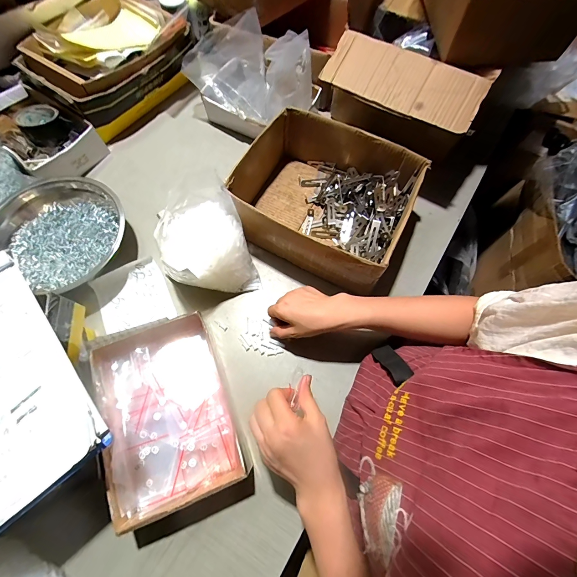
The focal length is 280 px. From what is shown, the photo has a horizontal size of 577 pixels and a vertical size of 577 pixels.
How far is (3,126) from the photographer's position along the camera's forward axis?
64.8 centimetres

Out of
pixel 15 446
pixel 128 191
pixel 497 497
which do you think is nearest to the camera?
pixel 497 497

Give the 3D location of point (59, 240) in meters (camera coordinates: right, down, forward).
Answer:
(-0.454, -0.096, 0.565)

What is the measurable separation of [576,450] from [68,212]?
79.6 centimetres

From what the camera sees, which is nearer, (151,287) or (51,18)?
(151,287)

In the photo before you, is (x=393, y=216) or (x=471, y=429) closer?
(x=471, y=429)

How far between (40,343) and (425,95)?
0.714 metres

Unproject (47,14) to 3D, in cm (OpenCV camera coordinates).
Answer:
(-52.8, -59.9, 62.2)

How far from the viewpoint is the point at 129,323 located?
0.524 m

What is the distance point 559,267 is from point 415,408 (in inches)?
24.47

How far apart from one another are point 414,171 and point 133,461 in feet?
2.228

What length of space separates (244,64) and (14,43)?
48.3 cm

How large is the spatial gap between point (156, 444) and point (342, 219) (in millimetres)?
517

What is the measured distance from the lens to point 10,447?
31.1 cm

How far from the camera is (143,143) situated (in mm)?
681

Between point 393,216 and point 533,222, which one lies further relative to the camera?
point 533,222

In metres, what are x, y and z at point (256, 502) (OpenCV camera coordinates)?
(-0.047, 0.318, 0.423)

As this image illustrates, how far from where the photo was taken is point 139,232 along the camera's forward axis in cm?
59.7

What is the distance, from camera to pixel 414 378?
29.7 cm

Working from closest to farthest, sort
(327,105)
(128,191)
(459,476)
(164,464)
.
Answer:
(459,476), (164,464), (128,191), (327,105)

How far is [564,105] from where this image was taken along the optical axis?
92.3 centimetres

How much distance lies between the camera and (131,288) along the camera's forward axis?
1.800ft

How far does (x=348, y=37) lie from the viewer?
1.765 feet
